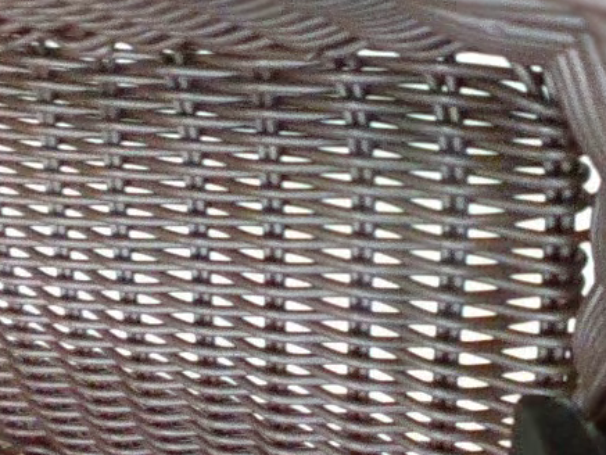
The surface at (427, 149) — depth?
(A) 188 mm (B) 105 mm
A

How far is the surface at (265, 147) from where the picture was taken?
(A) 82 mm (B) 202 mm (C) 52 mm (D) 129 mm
B

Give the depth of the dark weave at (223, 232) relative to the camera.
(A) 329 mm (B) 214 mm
B

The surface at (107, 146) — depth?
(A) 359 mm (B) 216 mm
B

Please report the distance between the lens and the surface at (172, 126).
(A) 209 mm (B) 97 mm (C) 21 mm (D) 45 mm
A

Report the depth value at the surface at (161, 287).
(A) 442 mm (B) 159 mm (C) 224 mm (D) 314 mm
C

